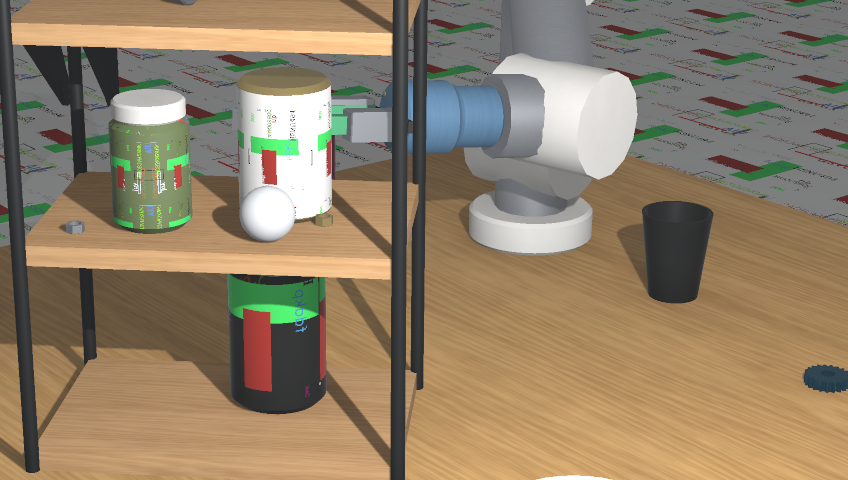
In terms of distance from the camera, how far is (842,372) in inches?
64.95

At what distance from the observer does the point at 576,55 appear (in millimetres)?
1761

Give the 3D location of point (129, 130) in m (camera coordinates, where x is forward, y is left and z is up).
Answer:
(1.410, 0.223, 0.083)

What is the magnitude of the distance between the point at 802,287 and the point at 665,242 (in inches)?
6.69

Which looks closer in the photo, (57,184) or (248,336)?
(248,336)

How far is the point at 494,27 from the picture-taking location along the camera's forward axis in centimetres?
566.1

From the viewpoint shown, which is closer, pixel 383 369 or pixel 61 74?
pixel 383 369

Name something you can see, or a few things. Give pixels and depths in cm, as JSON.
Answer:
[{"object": "jar", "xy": [150, 161], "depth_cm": 141.5}]

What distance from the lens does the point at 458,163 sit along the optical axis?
2261 millimetres

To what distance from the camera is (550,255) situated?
6.418 feet

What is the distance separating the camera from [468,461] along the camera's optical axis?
1.497 meters

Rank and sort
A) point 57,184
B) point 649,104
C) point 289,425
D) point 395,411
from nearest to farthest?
point 395,411, point 289,425, point 57,184, point 649,104

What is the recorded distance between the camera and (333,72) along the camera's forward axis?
512.5 cm

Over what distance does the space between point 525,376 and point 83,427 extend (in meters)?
0.396

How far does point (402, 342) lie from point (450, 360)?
28.6cm

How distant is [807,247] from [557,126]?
1.390ft

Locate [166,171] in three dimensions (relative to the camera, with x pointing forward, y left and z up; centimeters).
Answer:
(142.1, 19.6, 5.2)

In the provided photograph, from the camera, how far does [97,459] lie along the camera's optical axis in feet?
4.813
